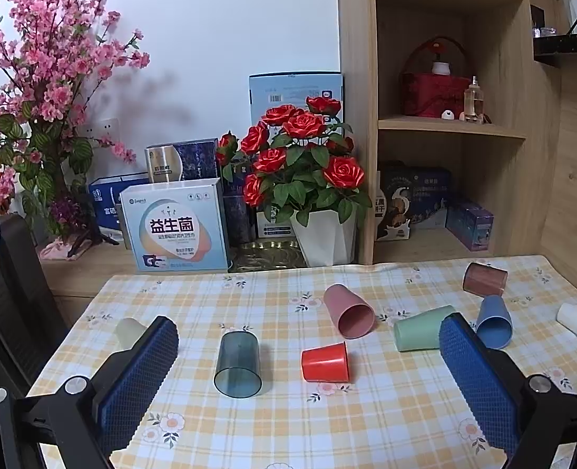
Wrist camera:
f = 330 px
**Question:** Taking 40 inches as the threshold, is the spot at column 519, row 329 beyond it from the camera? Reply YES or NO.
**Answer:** NO

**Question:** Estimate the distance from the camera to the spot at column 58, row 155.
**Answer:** Maybe 34.6 inches.

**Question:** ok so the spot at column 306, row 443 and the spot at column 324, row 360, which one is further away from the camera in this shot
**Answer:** The spot at column 324, row 360 is deeper.

